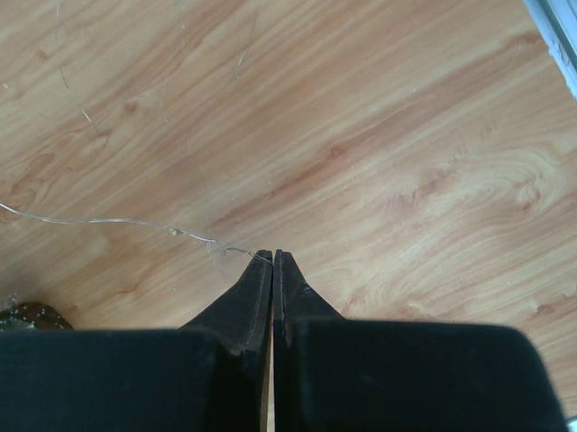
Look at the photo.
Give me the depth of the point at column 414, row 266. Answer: Close to 286 millimetres.
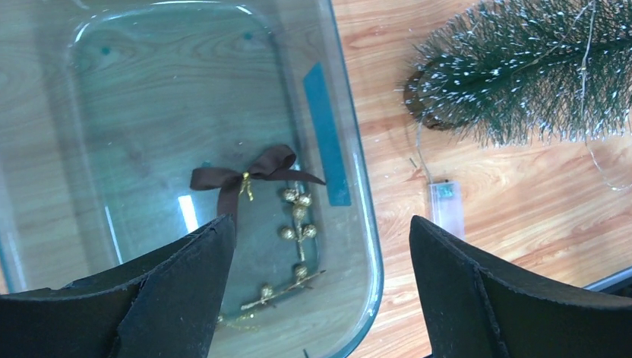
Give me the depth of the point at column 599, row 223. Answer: Close to 426 millimetres.
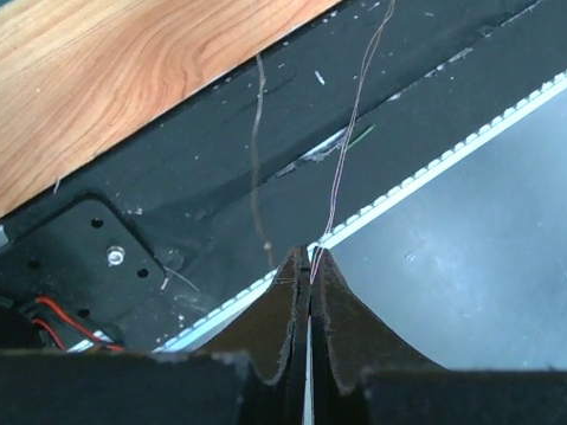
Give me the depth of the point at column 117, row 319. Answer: Close to 314 millimetres.
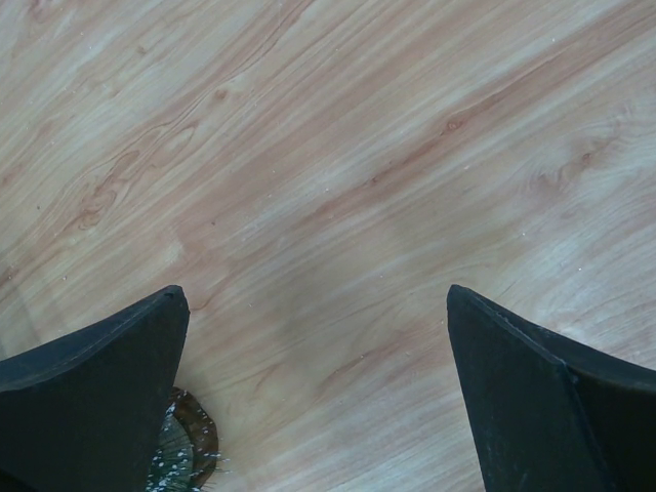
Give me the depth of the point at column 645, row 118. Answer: Close to 222 millimetres.
